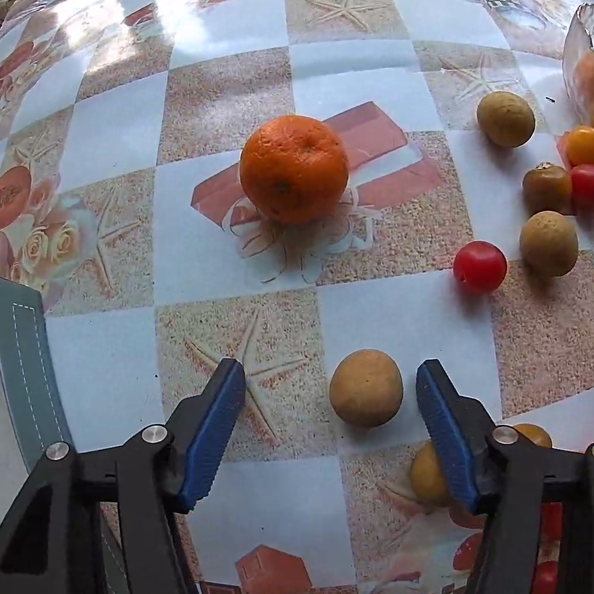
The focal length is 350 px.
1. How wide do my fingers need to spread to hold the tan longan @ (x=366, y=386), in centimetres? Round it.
Looks like 2 centimetres.
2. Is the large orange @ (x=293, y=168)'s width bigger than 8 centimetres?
nope
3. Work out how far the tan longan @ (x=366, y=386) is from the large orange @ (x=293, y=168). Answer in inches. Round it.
It comes to 3 inches.
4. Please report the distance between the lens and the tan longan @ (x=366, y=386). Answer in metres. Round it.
Roughly 0.10 metres from the viewpoint.
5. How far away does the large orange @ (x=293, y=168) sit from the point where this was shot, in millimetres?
Roughly 106 millimetres from the viewpoint.
